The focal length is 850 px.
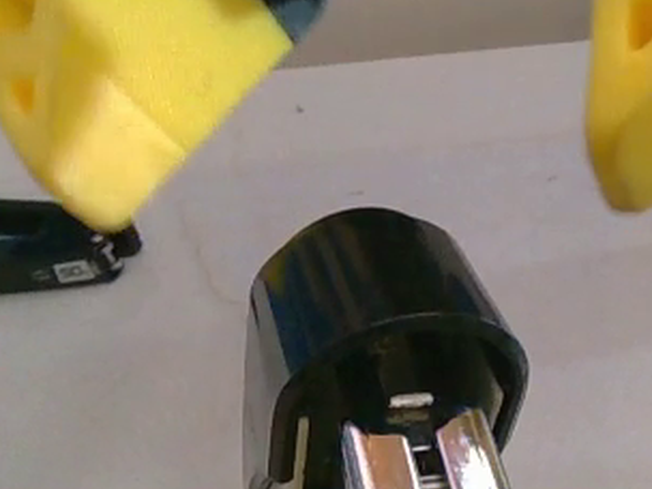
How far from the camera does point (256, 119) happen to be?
607 mm

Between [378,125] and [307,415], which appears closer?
[307,415]

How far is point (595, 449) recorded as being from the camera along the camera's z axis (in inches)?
12.62

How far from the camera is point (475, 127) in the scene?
54.0 cm

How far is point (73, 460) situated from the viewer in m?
0.383

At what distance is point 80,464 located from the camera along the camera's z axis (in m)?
0.381

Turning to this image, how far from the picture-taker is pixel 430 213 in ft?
1.556

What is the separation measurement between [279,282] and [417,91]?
0.518m

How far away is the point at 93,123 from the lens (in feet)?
0.402

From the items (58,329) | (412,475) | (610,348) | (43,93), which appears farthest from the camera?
(58,329)

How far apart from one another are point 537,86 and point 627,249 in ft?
0.621

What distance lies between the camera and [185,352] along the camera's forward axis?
1.394 feet

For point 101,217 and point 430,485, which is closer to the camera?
point 430,485

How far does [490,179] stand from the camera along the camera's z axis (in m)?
0.489

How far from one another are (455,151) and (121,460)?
0.880 feet

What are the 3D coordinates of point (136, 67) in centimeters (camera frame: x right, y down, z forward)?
(-2.7, -2.5, 13.0)

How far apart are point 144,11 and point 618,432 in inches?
10.42

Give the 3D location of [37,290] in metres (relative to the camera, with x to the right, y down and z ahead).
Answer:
(-0.156, 0.026, 0.492)

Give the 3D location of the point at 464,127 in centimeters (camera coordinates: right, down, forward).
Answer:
(9.0, -7.5, 54.3)

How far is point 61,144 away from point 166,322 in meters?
0.337

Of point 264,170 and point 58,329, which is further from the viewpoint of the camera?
point 264,170

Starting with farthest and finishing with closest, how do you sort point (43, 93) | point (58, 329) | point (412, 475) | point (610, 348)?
1. point (58, 329)
2. point (610, 348)
3. point (43, 93)
4. point (412, 475)

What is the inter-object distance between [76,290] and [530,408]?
266 millimetres
